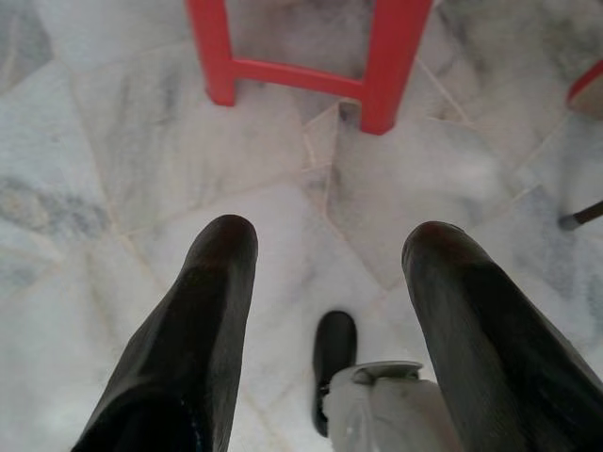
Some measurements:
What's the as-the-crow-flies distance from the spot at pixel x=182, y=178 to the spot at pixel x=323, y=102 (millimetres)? 284 millimetres
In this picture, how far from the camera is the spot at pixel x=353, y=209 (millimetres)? 658 millimetres
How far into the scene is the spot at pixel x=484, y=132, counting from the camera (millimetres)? 679 millimetres
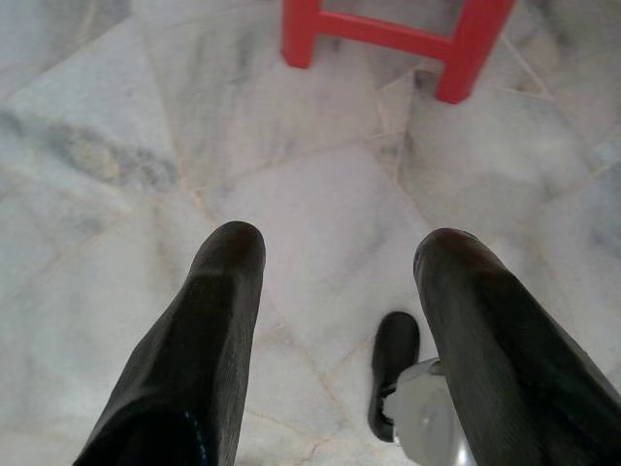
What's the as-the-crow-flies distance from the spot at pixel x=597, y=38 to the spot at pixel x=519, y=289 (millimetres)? 899 millimetres
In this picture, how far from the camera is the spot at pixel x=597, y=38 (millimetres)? 730 millimetres
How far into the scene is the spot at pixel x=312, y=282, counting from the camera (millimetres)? 647 millimetres
